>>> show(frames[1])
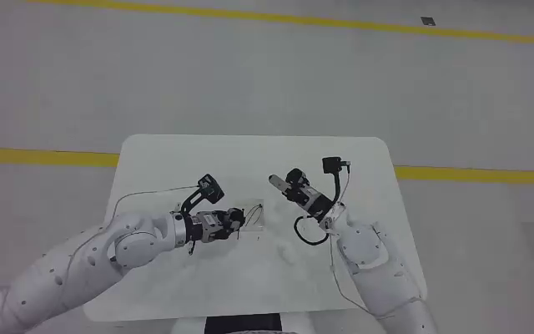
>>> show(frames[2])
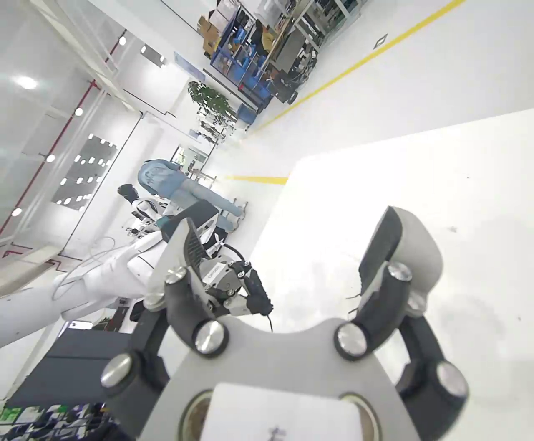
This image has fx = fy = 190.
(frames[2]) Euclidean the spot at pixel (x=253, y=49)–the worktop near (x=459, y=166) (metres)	5.0
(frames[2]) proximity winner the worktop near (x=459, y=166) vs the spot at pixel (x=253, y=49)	worktop near (x=459, y=166)
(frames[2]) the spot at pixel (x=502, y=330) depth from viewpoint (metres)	0.2
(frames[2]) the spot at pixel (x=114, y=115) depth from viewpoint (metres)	5.6
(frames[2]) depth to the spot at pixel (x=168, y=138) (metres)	6.1
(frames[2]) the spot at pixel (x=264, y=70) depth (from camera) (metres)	3.9
